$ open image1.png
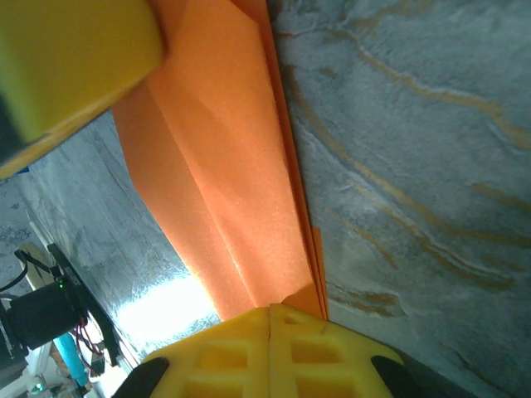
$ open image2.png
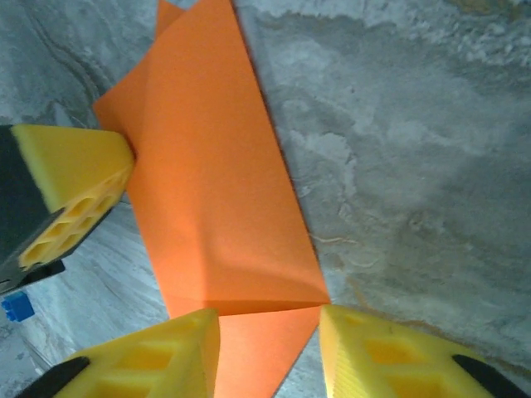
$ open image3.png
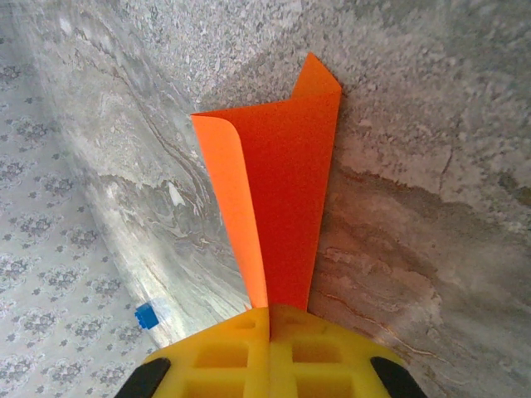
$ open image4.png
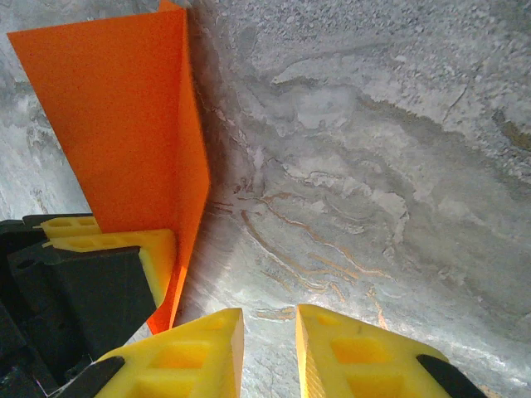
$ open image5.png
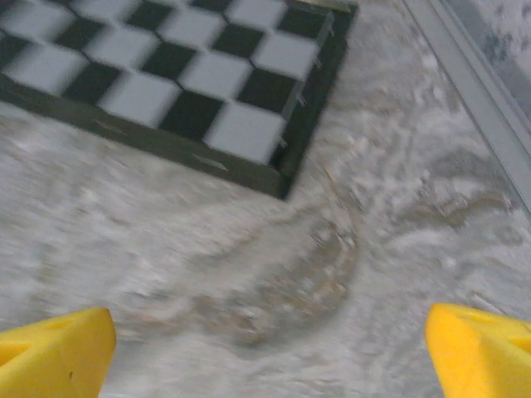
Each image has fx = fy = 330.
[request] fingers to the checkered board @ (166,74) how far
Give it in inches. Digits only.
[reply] 8.1
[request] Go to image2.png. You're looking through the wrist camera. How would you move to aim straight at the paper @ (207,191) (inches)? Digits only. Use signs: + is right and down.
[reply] -0.9, -1.0
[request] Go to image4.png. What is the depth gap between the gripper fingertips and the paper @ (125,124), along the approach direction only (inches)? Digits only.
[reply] 3.4
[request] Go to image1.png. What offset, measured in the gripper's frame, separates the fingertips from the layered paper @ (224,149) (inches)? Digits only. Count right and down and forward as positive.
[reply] -0.5, -1.9, 0.4
